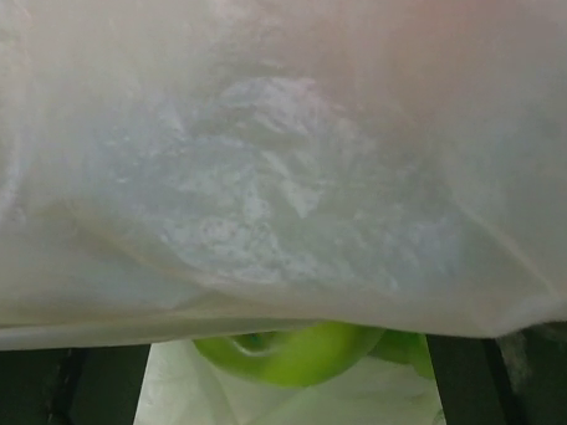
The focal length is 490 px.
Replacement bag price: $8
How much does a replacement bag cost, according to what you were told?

A replacement bag costs $8.

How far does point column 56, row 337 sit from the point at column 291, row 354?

Straight line: 2.1 in.

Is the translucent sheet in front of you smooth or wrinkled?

Wrinkled

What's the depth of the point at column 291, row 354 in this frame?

The camera is 4.6 in from the point at column 291, row 354.

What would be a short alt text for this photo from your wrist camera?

Translucent plastic above a shiny green object

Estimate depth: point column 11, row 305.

Depth: 3.3 in.

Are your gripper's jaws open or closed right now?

Open

